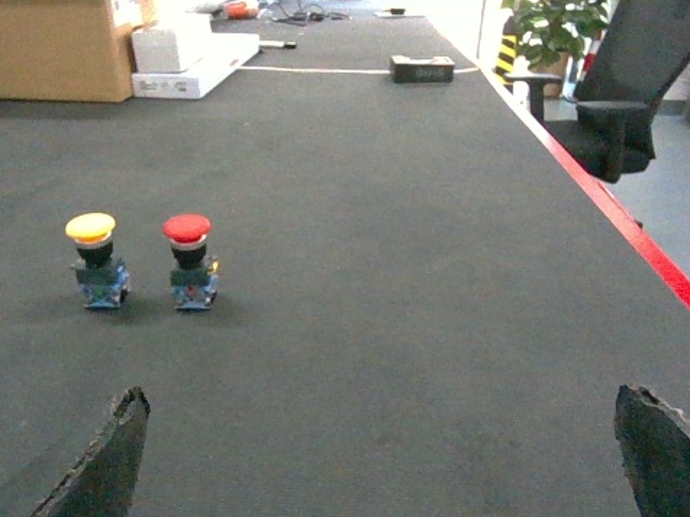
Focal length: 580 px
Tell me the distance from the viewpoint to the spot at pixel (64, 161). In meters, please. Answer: approx. 0.838 meters
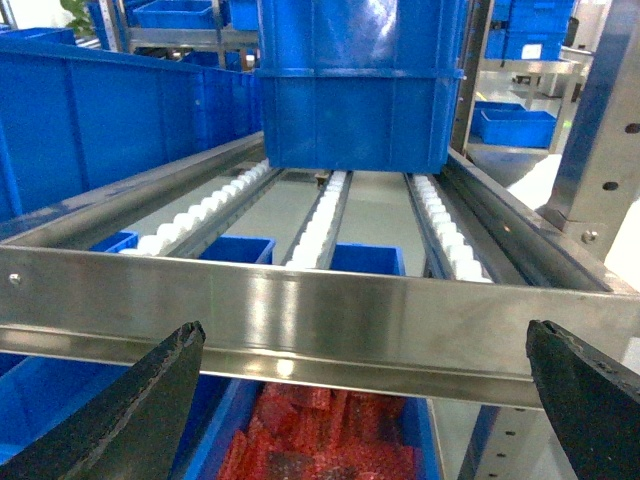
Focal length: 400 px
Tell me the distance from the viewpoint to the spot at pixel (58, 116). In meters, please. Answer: approx. 0.416 meters
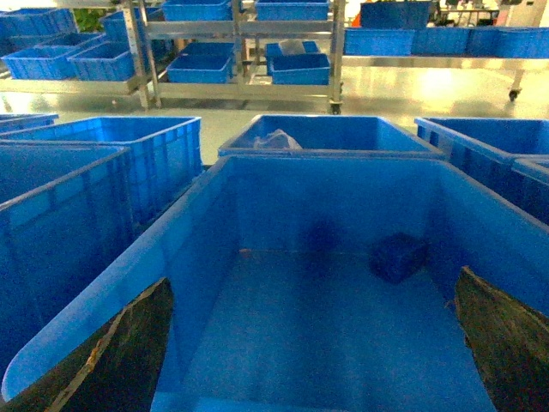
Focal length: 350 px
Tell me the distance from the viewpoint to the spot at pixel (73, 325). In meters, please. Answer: approx. 0.170 meters
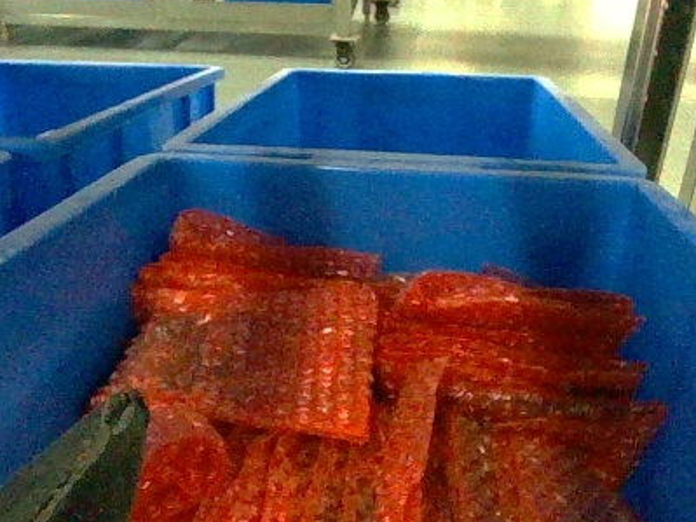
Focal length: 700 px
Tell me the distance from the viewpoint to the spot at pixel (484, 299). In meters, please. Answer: approx. 0.392 meters
